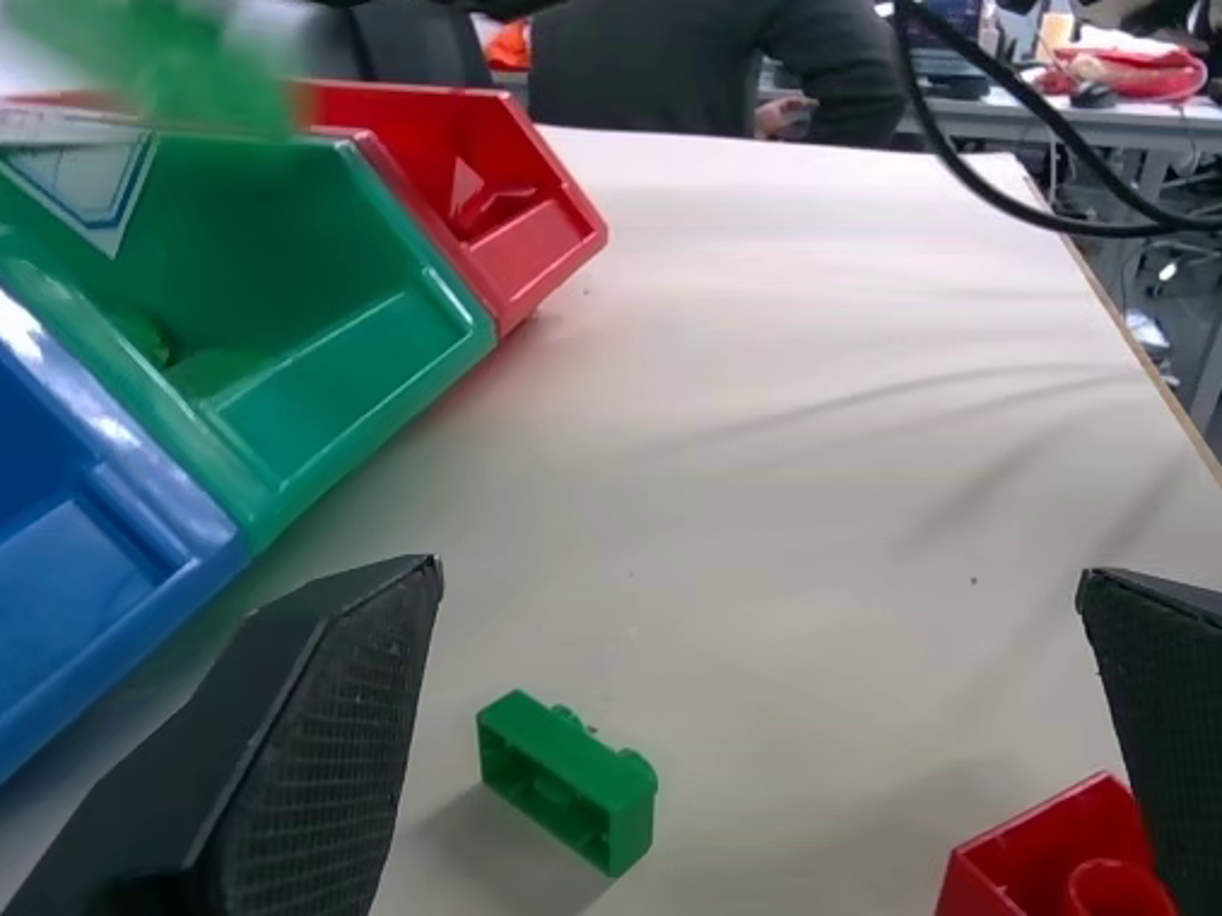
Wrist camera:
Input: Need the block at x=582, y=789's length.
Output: 0.034 metres.
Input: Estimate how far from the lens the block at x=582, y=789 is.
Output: 0.146 metres.
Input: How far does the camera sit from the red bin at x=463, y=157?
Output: 0.370 metres.
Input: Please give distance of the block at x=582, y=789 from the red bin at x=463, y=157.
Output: 0.301 metres.
